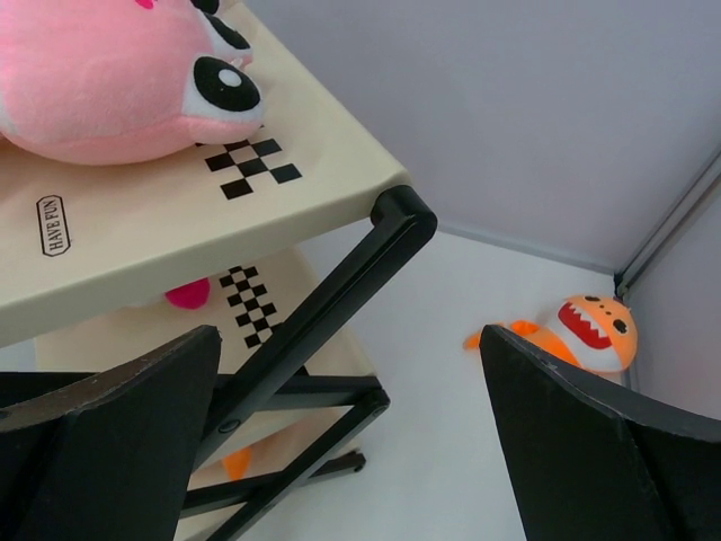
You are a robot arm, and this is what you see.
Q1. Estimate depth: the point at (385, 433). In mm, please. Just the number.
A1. 564

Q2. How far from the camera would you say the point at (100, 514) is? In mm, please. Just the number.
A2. 81

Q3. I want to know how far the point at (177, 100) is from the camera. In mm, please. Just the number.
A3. 173

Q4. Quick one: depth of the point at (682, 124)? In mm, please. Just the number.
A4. 582

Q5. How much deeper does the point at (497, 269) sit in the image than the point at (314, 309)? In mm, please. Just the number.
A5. 542

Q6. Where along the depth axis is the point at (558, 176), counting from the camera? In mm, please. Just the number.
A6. 691

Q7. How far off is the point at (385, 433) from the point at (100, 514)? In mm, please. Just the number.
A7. 515

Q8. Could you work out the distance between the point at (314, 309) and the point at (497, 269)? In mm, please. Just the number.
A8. 600

